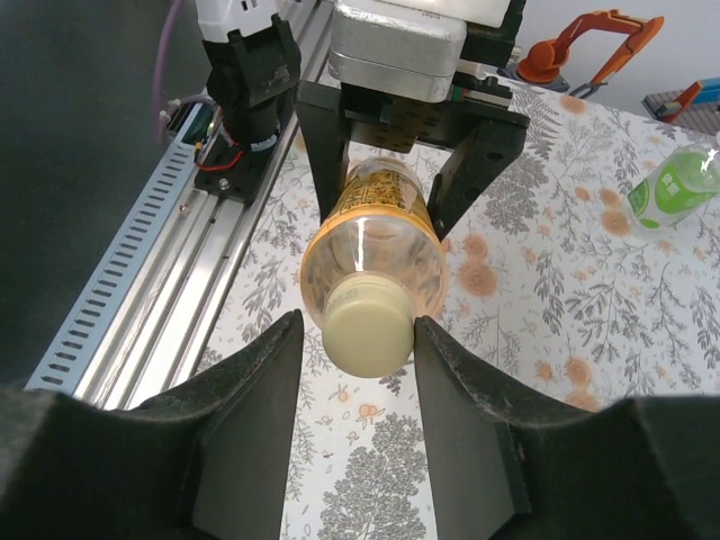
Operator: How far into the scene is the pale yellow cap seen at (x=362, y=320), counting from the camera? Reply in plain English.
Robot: The pale yellow cap seen at (x=362, y=320) appears at a camera distance of 5.4 inches.
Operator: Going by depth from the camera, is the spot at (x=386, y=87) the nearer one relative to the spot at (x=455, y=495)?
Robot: no
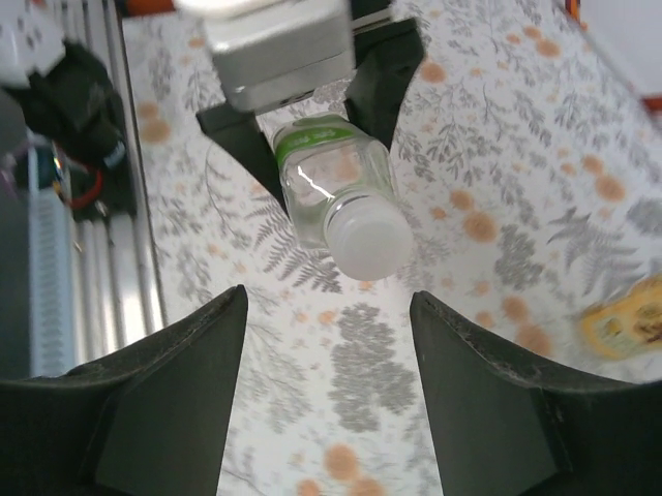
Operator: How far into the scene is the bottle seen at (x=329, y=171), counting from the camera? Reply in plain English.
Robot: The bottle seen at (x=329, y=171) appears at a camera distance of 7.2 inches.
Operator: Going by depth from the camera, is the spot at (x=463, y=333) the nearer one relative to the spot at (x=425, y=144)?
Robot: yes
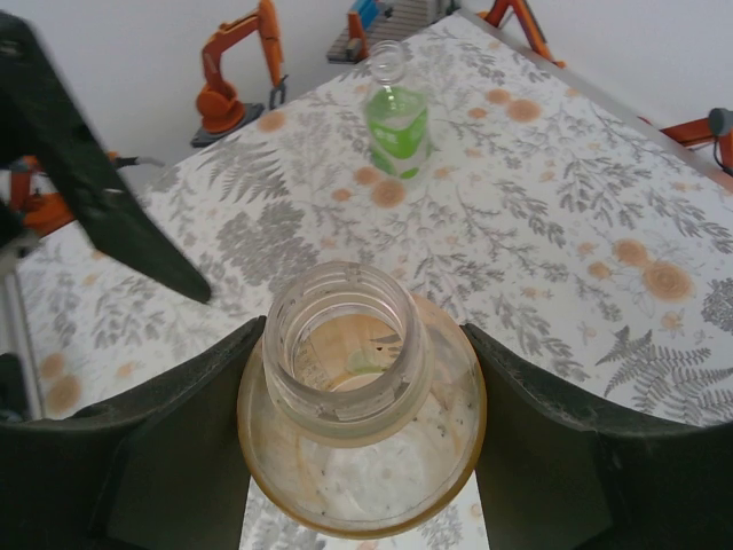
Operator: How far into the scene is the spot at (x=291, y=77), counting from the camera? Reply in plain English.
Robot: The spot at (x=291, y=77) appears at a camera distance of 27.2 inches.
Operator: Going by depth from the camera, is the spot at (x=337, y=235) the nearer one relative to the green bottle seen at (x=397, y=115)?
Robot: no
